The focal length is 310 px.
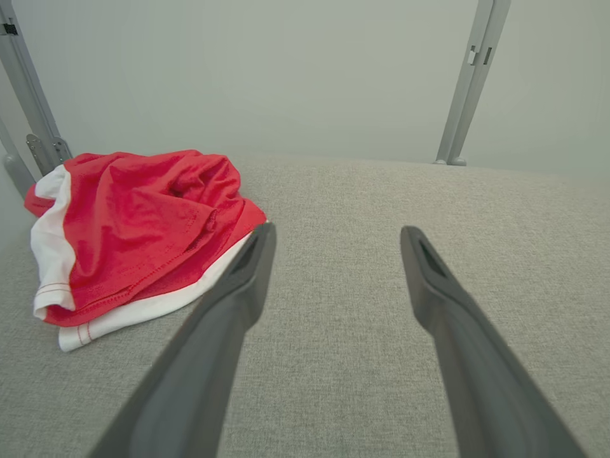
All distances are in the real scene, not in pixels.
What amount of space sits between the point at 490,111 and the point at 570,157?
0.856 feet

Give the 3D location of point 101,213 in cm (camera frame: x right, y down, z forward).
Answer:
(-16.5, -1.3, 25.8)

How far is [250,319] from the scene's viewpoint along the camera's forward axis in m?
0.083

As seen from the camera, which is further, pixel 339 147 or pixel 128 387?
pixel 339 147

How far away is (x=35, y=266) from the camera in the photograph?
0.906 ft

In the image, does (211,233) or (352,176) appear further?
(352,176)

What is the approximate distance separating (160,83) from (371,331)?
0.707 meters

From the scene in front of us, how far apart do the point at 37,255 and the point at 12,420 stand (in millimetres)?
110

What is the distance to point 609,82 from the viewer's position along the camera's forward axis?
2.013 feet

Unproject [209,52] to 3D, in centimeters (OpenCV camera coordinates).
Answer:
(-19.9, -36.7, 63.9)

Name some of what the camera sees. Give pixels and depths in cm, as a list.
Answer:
- pale wall (235, 75): 66.2 cm

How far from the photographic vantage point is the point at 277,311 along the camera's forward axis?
0.234 meters

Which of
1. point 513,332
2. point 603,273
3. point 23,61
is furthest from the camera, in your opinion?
point 23,61

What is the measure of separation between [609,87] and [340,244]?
0.803 meters

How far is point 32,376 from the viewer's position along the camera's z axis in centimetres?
19.9

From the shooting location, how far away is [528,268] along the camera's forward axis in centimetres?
26.6

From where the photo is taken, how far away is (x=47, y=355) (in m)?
0.210

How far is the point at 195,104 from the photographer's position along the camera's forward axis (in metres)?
0.703
